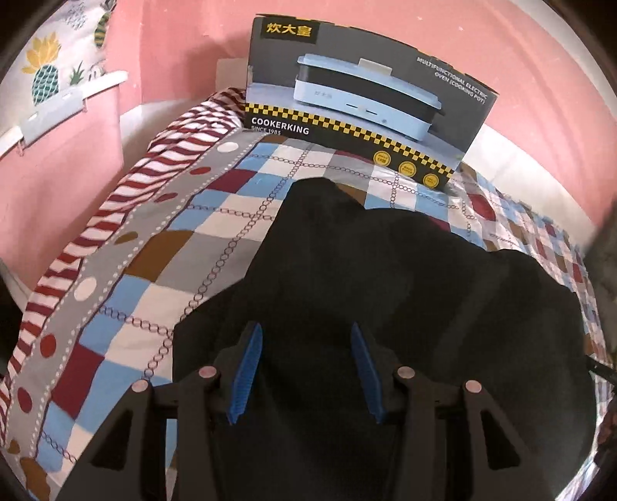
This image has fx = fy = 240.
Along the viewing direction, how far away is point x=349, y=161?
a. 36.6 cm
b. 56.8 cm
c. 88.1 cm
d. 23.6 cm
a.

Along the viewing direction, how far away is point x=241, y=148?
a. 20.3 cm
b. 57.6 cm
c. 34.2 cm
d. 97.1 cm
c.

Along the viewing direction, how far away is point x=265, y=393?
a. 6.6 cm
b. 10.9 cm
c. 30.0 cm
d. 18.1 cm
b.

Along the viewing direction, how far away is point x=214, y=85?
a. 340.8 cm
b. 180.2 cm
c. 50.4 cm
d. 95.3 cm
c.

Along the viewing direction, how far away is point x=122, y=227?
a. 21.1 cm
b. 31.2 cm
a.

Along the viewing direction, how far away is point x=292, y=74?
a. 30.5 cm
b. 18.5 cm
a.

